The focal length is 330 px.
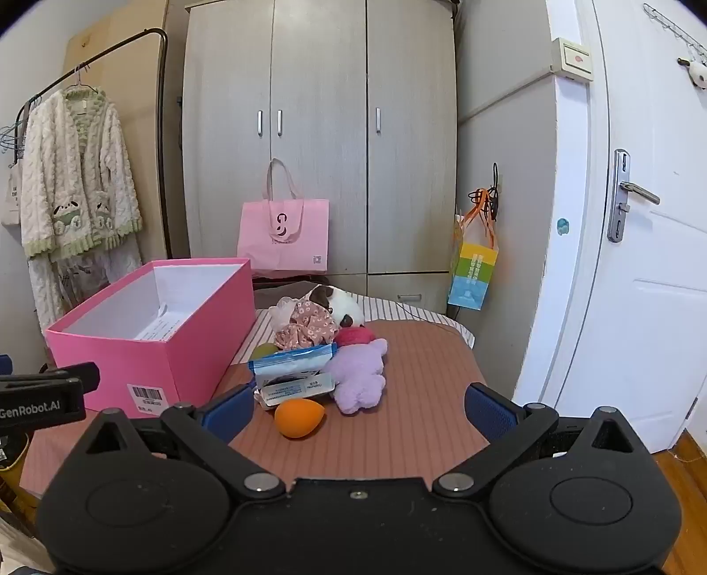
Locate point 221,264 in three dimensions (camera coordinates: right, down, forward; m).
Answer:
(-0.227, -0.080, 0.515)

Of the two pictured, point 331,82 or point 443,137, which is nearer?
point 331,82

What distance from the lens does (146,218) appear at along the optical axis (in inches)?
46.29

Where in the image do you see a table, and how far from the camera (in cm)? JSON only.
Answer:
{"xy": [420, 398], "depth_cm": 37.4}

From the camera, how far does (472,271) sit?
85.2cm

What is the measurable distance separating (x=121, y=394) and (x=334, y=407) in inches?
9.59

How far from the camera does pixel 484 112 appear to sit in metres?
0.896

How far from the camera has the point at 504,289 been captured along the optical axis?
84.5cm

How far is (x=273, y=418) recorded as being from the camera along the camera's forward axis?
33.7 centimetres

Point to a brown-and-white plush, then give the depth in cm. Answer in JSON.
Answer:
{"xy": [340, 304], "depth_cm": 46.0}

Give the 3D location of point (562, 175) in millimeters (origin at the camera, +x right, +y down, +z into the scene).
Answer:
(430, -287, 549)

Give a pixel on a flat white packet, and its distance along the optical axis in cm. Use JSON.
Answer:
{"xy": [297, 391], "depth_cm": 33.1}

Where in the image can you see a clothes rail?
[109,49]

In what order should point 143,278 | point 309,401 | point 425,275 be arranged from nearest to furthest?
point 309,401 < point 143,278 < point 425,275

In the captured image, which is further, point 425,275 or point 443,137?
point 425,275

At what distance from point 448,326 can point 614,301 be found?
0.491 metres

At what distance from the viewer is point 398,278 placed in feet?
4.267

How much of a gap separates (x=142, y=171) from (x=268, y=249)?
72.6 centimetres

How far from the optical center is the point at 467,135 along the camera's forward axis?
1076 millimetres

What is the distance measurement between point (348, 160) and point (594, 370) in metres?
1.043

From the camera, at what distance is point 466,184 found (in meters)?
1.132
